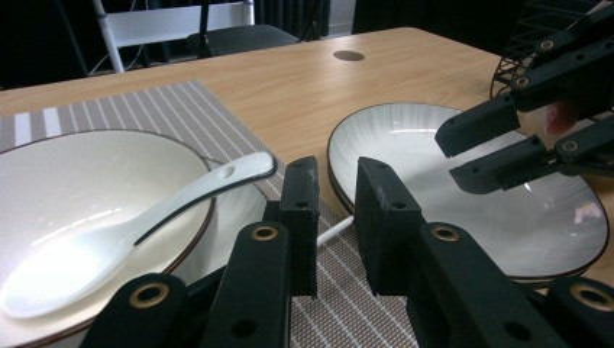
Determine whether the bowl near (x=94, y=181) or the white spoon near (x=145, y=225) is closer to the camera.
the white spoon
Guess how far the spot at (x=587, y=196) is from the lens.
20.6 centimeters
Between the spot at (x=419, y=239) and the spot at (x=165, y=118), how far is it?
31.1 centimeters
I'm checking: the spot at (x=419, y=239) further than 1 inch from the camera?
yep
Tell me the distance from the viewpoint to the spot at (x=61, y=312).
12.7 centimeters
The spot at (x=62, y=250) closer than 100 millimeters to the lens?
nope
